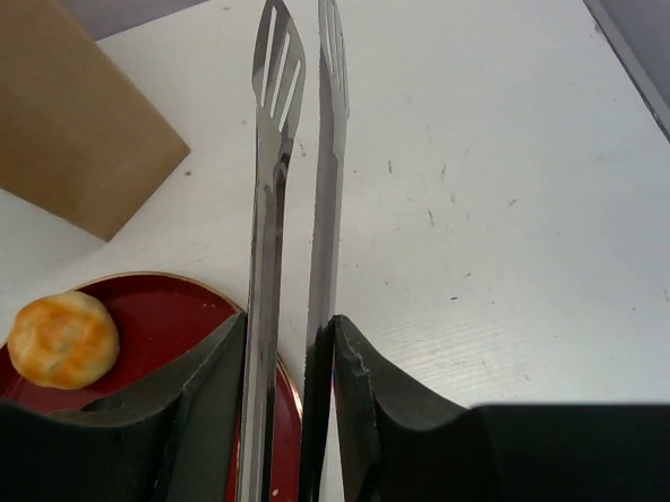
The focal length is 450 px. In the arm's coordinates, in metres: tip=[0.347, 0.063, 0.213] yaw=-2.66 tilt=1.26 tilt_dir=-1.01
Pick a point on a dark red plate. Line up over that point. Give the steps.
Dark red plate: pixel (165, 313)
Spot straight below the gripper: (289, 327)
Offset right in the picture ≈ -0.162 m
Offset up in the picture ≈ 0.066 m
Picture right, in the arm's axes = (cos(yaw), sin(yaw)) = (cos(-2.66), sin(-2.66)) = (-0.886, -0.463)
Picture up, in the arm's axes = (-sin(yaw), cos(yaw)) = (0.463, -0.886)
Move = offset right × picture right + offset up × picture up = -0.162 × (-0.886, -0.463) + 0.066 × (0.463, -0.886) = (0.174, 0.017) m
Target = tip + move = (0.347, 0.063) + (0.174, 0.017) = (0.521, 0.080) m
Distance to move = √(0.174² + 0.017²) = 0.175 m
Lined up before the move (within 0.02 m)? 0.175 ≥ 0.02, so no
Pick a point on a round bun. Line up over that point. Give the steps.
Round bun: pixel (62, 345)
Spot straight below the gripper: (289, 327)
Offset right in the picture ≈ -0.214 m
Offset up in the picture ≈ 0.029 m (measured in the arm's xy plane; from this camera angle, the point appears below the landing spot)
Picture right, in the arm's axes = (cos(yaw), sin(yaw)) = (cos(-2.66), sin(-2.66)) = (-0.886, -0.463)
Picture up, in the arm's axes = (-sin(yaw), cos(yaw)) = (0.463, -0.886)
Move = offset right × picture right + offset up × picture up = -0.214 × (-0.886, -0.463) + 0.029 × (0.463, -0.886) = (0.203, 0.073) m
Target = tip + move = (0.347, 0.063) + (0.203, 0.073) = (0.550, 0.136) m
Distance to move = √(0.203² + 0.073²) = 0.216 m
Lined up before the move (within 0.02 m)? 0.216 ≥ 0.02, so no
